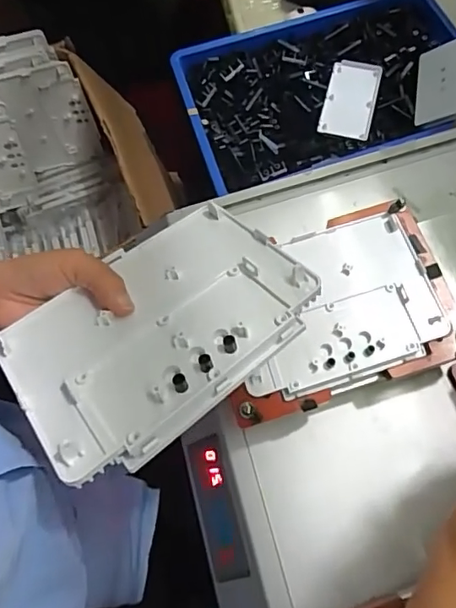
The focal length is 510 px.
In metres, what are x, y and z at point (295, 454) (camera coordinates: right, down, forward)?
(0.065, 0.133, 0.503)

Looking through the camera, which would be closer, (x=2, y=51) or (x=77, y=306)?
(x=77, y=306)

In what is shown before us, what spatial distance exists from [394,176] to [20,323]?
1.402ft

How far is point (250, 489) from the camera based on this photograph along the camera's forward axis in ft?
1.639

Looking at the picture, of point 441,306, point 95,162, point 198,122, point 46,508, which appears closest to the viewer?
point 46,508

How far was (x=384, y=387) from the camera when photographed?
0.506 metres

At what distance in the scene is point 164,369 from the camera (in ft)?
1.060

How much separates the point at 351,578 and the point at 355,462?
89mm

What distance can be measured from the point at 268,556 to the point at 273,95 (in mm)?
593

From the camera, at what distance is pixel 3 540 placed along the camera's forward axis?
0.276 metres

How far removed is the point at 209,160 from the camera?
2.267 feet

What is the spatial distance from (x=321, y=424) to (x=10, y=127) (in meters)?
0.635

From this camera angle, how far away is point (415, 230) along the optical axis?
48.7 centimetres

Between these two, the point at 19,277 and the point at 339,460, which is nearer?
the point at 19,277

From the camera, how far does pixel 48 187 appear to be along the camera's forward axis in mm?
876

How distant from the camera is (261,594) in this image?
480mm

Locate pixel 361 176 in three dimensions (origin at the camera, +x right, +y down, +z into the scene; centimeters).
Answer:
(15.9, -15.4, 57.7)

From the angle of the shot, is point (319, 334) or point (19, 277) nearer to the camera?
point (19, 277)

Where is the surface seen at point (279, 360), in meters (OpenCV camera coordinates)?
(0.046, 0.043, 0.456)

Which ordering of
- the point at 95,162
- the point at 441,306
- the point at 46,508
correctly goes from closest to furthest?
the point at 46,508
the point at 441,306
the point at 95,162

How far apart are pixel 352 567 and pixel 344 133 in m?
0.526

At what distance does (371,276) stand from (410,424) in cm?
14.5

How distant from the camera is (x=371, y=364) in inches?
17.86
